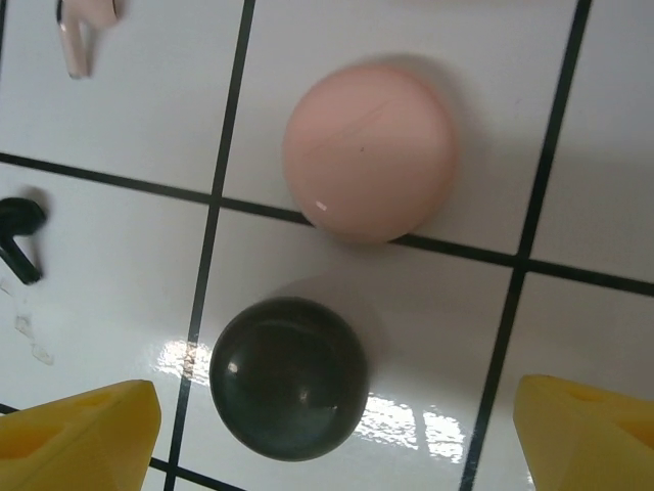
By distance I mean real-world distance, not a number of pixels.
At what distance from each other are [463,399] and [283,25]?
13.2 centimetres

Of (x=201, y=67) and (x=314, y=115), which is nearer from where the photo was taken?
(x=314, y=115)

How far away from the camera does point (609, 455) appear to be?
6.3 cm

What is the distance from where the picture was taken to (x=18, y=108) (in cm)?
15.3

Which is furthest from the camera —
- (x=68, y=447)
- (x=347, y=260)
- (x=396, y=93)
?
(x=347, y=260)

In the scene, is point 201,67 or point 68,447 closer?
point 68,447

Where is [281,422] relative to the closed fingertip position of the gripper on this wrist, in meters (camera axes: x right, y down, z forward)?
(-0.015, 0.016, 0.025)

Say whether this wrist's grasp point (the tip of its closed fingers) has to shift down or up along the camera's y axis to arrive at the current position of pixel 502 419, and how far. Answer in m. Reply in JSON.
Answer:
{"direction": "down", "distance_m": 0.018}

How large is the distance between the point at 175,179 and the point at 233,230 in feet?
0.092

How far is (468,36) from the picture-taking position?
11.8 centimetres

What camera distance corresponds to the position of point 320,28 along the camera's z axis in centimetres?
12.7

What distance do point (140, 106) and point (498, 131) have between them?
120mm

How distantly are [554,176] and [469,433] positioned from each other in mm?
82

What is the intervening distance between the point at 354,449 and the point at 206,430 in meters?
0.053

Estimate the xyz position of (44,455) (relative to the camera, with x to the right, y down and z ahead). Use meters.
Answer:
(-0.043, 0.031, 0.061)

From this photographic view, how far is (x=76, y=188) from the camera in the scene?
0.491ft

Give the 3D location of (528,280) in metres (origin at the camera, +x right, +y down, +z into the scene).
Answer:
(0.060, 0.009, 0.119)

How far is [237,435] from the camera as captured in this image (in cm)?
12.3

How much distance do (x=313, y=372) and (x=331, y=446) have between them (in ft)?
0.078

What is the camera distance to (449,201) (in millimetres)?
122

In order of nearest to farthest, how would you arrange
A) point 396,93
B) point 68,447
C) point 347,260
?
point 68,447, point 396,93, point 347,260

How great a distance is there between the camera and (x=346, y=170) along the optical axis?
0.360 feet

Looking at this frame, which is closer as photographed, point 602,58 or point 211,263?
point 602,58

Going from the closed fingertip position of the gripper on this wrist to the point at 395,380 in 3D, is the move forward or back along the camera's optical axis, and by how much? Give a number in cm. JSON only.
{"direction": "forward", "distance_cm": 3.6}

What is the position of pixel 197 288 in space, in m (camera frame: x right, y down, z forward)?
(-0.045, 0.014, 0.142)

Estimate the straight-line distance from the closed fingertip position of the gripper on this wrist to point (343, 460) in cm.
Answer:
5.5

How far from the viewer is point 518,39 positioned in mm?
115
